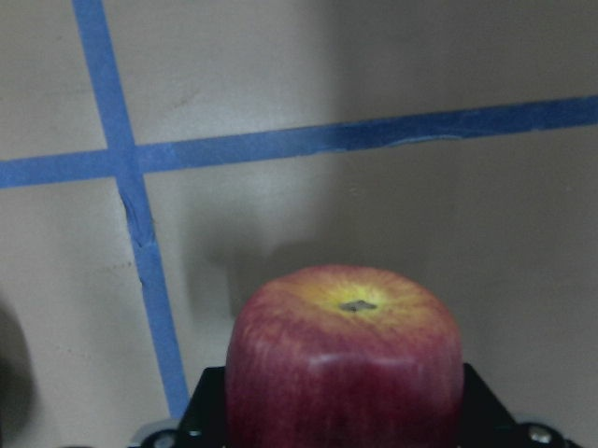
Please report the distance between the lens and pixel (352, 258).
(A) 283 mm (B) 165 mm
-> (B)
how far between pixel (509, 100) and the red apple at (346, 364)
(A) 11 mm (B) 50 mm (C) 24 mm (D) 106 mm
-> (D)
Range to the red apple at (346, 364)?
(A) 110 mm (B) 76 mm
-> (A)
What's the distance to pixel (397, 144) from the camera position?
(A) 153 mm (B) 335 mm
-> (A)
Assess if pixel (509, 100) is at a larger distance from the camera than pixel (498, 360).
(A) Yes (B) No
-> (B)
